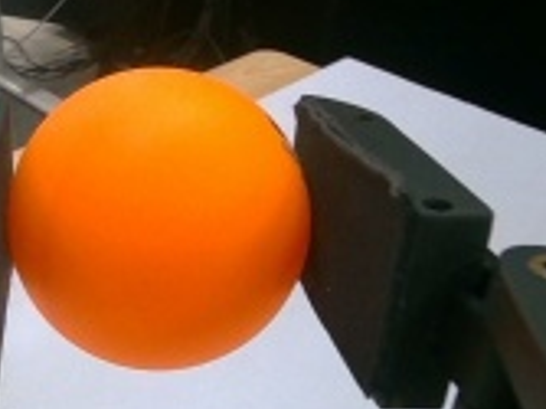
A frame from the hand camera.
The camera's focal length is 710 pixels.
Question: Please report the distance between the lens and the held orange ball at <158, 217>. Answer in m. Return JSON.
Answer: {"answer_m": 0.094}

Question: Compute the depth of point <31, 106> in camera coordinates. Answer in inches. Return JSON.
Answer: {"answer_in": 76.8}

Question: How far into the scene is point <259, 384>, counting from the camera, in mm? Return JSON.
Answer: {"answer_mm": 385}

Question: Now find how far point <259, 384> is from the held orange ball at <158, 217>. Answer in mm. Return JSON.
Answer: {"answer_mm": 306}

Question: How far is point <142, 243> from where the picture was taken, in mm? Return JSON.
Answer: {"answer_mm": 94}

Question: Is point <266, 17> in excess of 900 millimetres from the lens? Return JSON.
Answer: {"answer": true}

